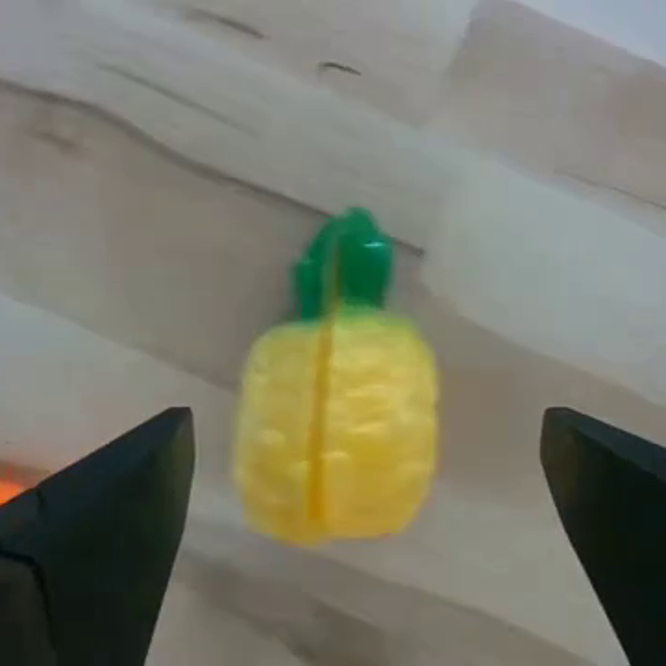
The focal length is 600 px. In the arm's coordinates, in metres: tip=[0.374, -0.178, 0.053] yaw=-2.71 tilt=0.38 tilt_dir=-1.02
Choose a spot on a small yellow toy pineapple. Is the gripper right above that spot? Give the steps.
Small yellow toy pineapple: at (337, 419)
Spot straight below the gripper: (384, 421)
Error right in the picture ≈ -0.009 m
Error up in the picture ≈ 0.001 m
Picture right, in the arm's axes = (cos(yaw), sin(yaw)) = (cos(-2.71), sin(-2.71)) = (-0.908, -0.418)
Picture up, in the arm's axes = (-sin(yaw), cos(yaw)) = (0.418, -0.908)
Move = error right × picture right + error up × picture up = -0.009 × (-0.908, -0.418) + 0.001 × (0.418, -0.908) = (0.009, 0.003) m
New position = tip + move = (0.374, -0.178) + (0.009, 0.003) = (0.383, -0.175) m
Length of the move = √(0.009² + 0.003²) = 0.009 m
Lined up (within 0.02 m)? 0.009 < 0.02, so yes
